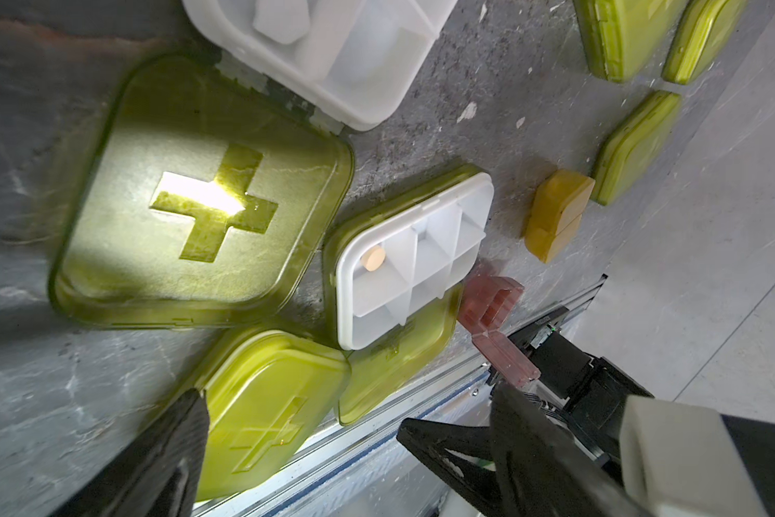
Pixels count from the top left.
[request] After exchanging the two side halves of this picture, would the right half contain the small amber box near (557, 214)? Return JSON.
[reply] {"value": "no"}
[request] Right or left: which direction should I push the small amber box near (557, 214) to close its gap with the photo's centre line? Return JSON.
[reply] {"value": "left"}
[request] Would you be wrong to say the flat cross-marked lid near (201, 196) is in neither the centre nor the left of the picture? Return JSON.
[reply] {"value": "yes"}
